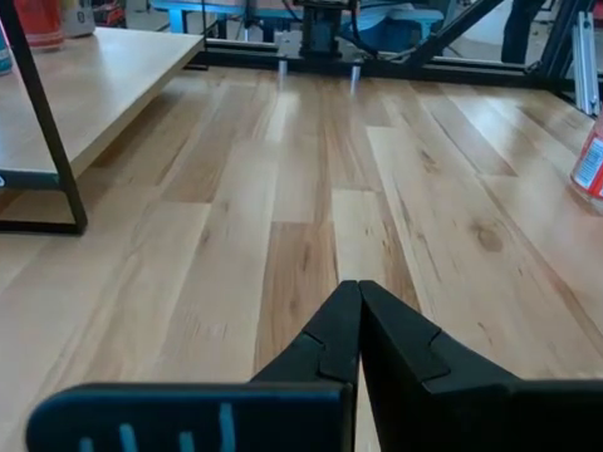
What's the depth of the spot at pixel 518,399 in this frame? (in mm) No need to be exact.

34

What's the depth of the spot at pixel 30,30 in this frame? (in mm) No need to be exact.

417

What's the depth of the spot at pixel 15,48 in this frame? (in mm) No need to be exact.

191

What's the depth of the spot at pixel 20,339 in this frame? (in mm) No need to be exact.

195

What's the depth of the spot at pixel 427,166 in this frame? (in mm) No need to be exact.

373

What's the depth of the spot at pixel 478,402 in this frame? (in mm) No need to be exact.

41

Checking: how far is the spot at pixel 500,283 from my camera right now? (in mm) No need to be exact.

243

